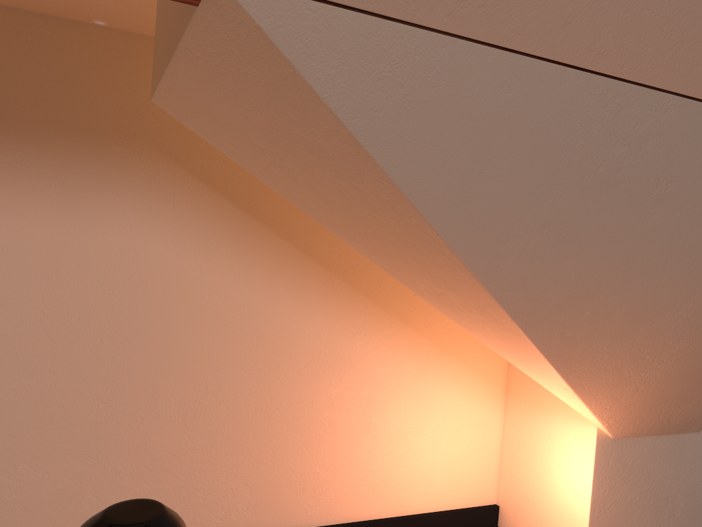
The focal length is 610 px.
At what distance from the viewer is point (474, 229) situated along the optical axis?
1.37 meters

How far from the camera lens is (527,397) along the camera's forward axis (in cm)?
270

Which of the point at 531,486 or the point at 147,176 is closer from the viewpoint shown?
the point at 147,176

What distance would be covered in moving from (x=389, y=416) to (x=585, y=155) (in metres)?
1.56

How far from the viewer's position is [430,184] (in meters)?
1.25

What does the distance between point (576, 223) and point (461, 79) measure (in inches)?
20.9

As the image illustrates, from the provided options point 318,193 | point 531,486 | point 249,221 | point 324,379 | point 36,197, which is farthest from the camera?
point 531,486

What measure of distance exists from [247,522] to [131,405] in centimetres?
67

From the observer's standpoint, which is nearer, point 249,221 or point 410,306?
point 249,221

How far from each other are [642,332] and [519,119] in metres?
1.01

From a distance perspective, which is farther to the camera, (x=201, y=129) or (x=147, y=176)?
(x=147, y=176)

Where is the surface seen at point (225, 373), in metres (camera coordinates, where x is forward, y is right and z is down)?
(2.28, -0.47, 0.32)

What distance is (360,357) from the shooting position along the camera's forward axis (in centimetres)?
251

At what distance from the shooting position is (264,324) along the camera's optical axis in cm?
233

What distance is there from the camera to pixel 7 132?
1.94 metres

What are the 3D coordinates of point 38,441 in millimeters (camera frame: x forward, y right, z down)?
(2037, -1047, 515)

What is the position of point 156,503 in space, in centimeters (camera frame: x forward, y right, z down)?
(70, -23, 25)

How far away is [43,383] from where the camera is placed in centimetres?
203

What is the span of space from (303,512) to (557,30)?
204 cm

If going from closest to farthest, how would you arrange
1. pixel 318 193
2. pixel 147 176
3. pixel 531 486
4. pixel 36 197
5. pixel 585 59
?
pixel 585 59 < pixel 318 193 < pixel 36 197 < pixel 147 176 < pixel 531 486

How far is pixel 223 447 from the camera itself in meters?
2.30

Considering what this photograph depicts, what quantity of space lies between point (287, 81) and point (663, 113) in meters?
0.82

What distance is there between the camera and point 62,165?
2.01 metres
